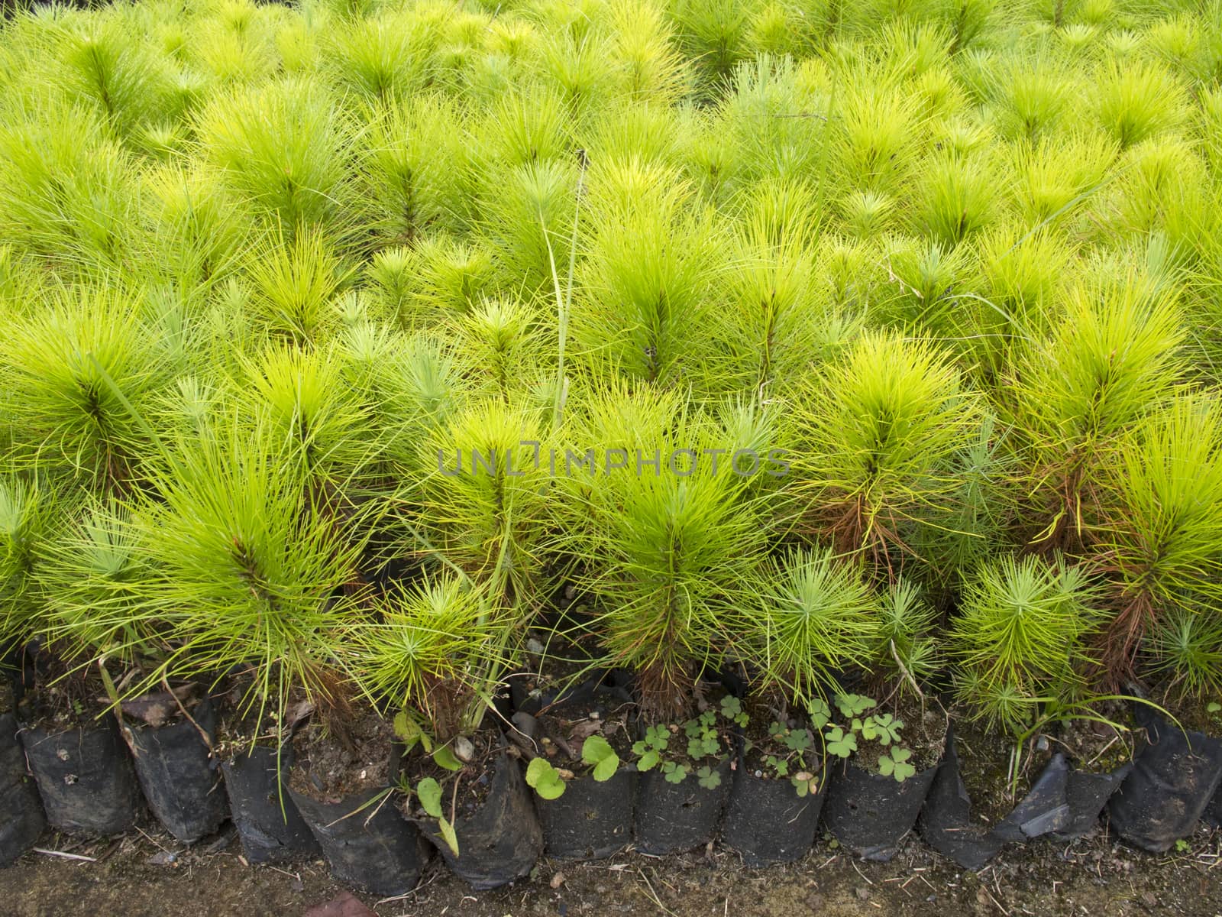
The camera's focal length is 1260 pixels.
<question>By how much does the camera's distance to the black plastic pot at [977, 837] exceed its distance to point [243, 593] in inches? A rough figure will do.</question>
<answer>5 inches.</answer>
<question>By how much does the camera's distance to point [1091, 116] exceed its distance to the pine seedling at [660, 536] in inches? A rough figure will do.</question>
<answer>18 inches.</answer>
<question>How far off is the pine seedling at [660, 536] from the black plastic pot at [977, 837] in inches? A rough figure will do.</question>
<answer>13 inches.</answer>
<question>Which lies at a shorter distance from the camera: point [820, 542] or point [409, 291]?</question>
<answer>Point [820, 542].</answer>
<question>What's the z-distance of the twig at [189, 715] from the camera in inches? A rough figure will do.</question>
<answer>33 inches.</answer>
